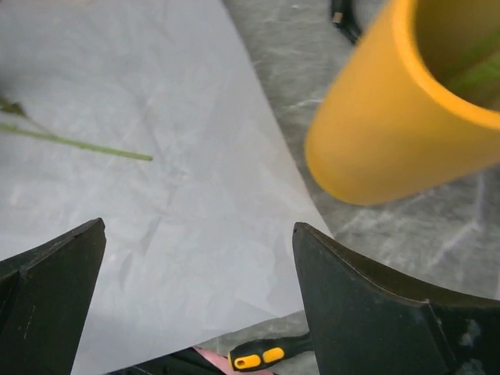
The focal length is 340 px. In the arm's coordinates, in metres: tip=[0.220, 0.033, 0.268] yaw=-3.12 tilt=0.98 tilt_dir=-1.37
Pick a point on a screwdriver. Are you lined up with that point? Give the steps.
Screwdriver: pixel (260, 353)
Where the gripper would land if lowered straight down: (260, 221)
Offset right in the image ≈ -0.001 m
Offset up in the image ≈ -0.142 m
Image right, in the arm's axes = (cos(yaw), sin(yaw)) = (cos(-3.12), sin(-3.12)) = (-1.000, -0.022)
Image up, in the arm's axes = (-sin(yaw), cos(yaw)) = (0.022, -1.000)
Move = offset right · image right + offset up · image up = -0.001 · (-1.000, -0.022) + (-0.142) · (0.022, -1.000) = (-0.002, 0.142) m
New position = tip + move = (0.220, 0.033) + (-0.002, 0.142) = (0.218, 0.175) m
Length of the move = √((-0.002)² + 0.142²) = 0.142 m
Lined up (within 0.02 m)? 0.142 ≥ 0.02, so no
